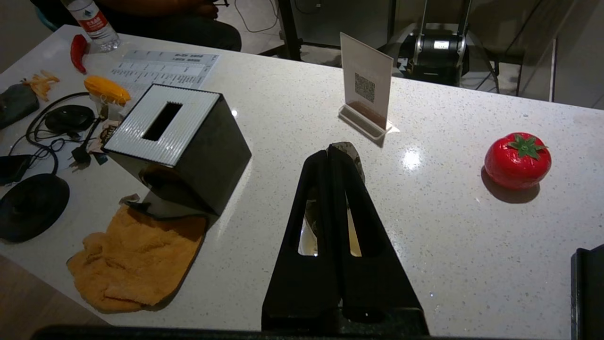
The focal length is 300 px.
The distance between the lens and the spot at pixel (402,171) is 49.4 centimetres.
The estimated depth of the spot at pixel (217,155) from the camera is 46.2 centimetres.
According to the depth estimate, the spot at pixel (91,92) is 71.4 centimetres from the camera.
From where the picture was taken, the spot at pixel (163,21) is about 109.5 centimetres away.
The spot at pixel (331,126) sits 57.0 centimetres from the camera.
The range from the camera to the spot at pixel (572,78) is 89.0 centimetres.
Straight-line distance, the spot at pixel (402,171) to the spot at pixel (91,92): 72.6 centimetres.
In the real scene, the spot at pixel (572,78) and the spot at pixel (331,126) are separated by 83.4 centimetres, point to point.
